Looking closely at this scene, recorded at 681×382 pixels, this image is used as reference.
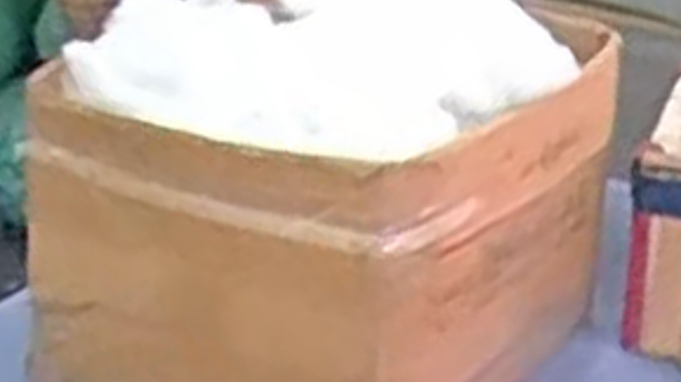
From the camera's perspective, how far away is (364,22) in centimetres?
101.2

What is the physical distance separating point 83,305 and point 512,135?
26.0cm

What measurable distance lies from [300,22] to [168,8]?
8.1cm

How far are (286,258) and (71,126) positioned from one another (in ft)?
0.463

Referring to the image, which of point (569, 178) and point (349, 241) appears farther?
point (569, 178)

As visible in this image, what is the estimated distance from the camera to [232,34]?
95.1cm

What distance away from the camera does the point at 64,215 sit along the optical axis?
3.083ft

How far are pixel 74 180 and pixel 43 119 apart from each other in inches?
1.51

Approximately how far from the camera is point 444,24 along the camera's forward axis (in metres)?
1.037

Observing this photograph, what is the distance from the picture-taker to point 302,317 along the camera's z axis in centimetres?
88.9

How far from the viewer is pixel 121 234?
0.927 meters

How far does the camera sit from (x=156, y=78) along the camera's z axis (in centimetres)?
96.2

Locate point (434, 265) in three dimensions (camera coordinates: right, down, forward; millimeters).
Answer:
(48, 38, 874)

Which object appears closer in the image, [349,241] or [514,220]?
[349,241]

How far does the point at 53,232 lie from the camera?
0.946 m

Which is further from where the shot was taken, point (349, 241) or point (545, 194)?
point (545, 194)

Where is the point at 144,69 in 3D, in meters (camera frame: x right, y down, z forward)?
(-0.109, -0.068, 0.952)

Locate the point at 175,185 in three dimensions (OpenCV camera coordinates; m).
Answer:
(-0.086, -0.003, 0.891)

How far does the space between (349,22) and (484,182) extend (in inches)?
6.44

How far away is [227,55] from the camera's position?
94.8cm
